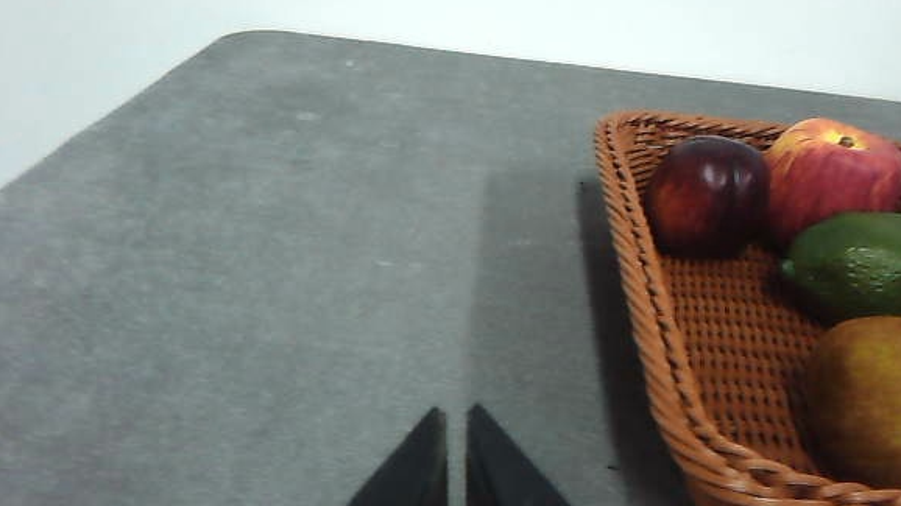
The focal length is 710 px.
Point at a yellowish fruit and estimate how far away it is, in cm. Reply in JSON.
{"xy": [878, 402], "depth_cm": 24.9}
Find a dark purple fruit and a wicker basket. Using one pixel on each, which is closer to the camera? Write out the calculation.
Dark purple fruit: pixel (706, 190), depth ≈ 35.8 cm
Wicker basket: pixel (681, 352), depth ≈ 23.6 cm
Comparison: 23.6 < 35.8
Closer: wicker basket
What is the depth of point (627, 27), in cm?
69.3
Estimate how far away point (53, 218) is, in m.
0.384
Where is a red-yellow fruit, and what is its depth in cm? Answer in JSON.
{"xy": [836, 172], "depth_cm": 35.7}
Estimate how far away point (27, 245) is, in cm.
36.2
